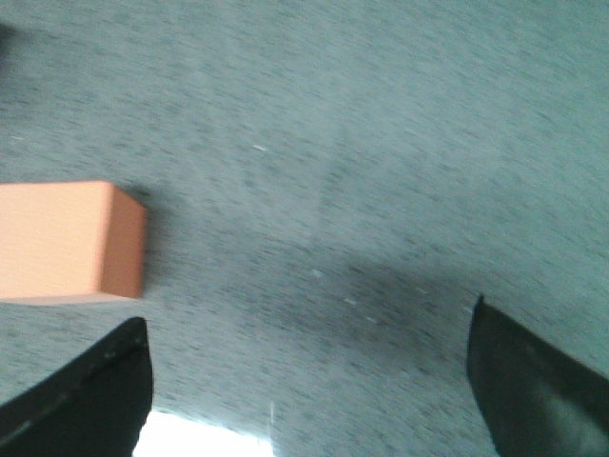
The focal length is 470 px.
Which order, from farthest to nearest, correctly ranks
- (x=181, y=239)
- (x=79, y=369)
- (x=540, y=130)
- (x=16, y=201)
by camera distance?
(x=540, y=130), (x=181, y=239), (x=16, y=201), (x=79, y=369)

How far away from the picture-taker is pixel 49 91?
0.324 m

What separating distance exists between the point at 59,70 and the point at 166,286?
170 mm

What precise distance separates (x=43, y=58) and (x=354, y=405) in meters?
0.310

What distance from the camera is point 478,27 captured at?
0.344 meters

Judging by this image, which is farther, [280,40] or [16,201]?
[280,40]

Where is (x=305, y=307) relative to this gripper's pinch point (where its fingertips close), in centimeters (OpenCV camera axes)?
(0.0, 2.5, 17.6)

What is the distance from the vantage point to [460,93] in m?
0.331

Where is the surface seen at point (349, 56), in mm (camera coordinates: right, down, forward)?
(34, -115, 336)

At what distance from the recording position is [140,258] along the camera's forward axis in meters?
0.294

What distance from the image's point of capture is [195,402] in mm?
278

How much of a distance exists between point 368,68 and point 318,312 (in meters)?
0.175

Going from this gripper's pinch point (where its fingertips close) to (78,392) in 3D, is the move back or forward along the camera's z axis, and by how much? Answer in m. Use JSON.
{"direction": "back", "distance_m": 0.035}

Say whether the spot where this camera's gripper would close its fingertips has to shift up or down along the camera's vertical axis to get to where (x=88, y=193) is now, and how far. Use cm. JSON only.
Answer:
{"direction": "up", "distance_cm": 4.4}

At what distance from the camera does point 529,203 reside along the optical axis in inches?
12.29

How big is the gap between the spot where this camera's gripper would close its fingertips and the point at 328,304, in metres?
0.179

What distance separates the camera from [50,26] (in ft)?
1.101

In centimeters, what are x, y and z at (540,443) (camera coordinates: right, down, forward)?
(4.3, 4.0, 8.5)

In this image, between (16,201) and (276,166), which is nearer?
(16,201)

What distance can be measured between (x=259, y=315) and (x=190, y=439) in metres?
0.079

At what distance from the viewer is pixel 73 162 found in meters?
0.312

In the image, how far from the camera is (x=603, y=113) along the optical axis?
0.329 meters

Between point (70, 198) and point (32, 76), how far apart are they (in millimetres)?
137

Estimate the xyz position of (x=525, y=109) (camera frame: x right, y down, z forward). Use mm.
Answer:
(156, -75, 329)

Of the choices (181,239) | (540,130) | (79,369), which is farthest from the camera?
(540,130)

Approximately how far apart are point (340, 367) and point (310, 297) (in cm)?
4.5

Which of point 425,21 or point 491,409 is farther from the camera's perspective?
point 425,21
